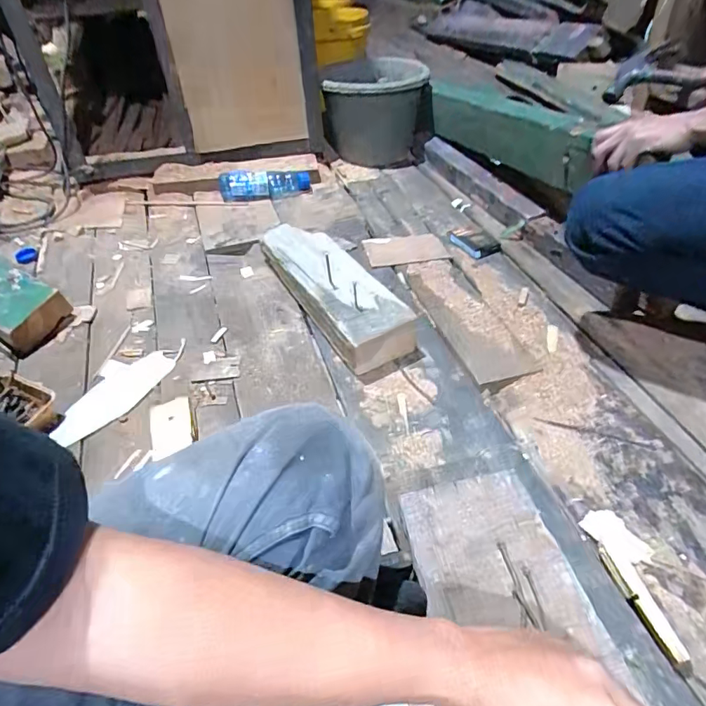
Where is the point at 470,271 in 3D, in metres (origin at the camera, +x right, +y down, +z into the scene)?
(0.224, -0.156, 0.919)

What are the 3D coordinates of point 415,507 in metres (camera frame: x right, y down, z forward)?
(0.062, 0.152, 0.473)

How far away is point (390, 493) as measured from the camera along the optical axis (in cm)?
59.5

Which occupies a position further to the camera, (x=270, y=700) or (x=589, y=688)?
(x=589, y=688)

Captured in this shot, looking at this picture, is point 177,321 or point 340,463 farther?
point 177,321

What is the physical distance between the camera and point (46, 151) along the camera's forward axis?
4.538 feet

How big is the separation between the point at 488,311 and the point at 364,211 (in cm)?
51.3

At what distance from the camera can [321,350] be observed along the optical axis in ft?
2.59

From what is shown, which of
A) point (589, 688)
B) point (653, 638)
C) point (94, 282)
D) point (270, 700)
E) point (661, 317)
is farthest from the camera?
point (94, 282)

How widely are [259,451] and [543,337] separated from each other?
0.57 m

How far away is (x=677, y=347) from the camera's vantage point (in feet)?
2.40

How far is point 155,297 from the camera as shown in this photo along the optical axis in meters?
0.96

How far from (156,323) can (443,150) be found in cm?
74.8

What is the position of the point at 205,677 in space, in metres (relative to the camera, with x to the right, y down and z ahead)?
(-0.076, 0.168, 0.249)

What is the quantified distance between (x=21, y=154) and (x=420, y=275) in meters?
1.33

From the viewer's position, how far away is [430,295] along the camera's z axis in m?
0.86

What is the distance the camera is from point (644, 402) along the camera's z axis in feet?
2.19

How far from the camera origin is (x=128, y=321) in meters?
0.90

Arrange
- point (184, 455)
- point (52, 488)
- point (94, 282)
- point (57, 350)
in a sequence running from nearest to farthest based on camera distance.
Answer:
point (52, 488)
point (184, 455)
point (57, 350)
point (94, 282)

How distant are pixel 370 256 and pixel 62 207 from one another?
898 mm

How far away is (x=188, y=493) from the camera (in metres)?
0.34

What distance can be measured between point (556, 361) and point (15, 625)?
27.67 inches

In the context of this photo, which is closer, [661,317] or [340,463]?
[340,463]
